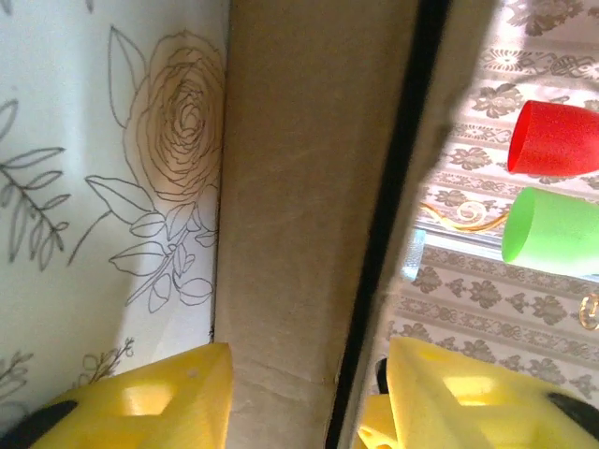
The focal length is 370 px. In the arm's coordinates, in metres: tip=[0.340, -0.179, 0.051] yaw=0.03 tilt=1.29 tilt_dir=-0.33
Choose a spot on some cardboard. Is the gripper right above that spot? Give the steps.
Cardboard: pixel (316, 67)
Where the gripper would land: (180, 321)
Gap right in the image ≈ 0.040 m
Gap up in the image ≈ 0.058 m
Image right, in the arm's axes = (cos(yaw), sin(yaw)) = (cos(0.03), sin(0.03)) = (1.000, 0.030)
Image up, in the arm's axes = (-sin(yaw), cos(yaw)) = (-0.030, 1.000)
Move = gap right × image right + gap up × image up = 0.040 × (1.000, 0.030) + 0.058 × (-0.030, 1.000) = (0.038, 0.059) m
Target = tip + move = (0.340, -0.179) + (0.038, 0.059) = (0.378, -0.120) m
Length of the move = √(0.038² + 0.059²) = 0.070 m
Lined up (within 0.02 m)? 0.070 ≥ 0.02, so no
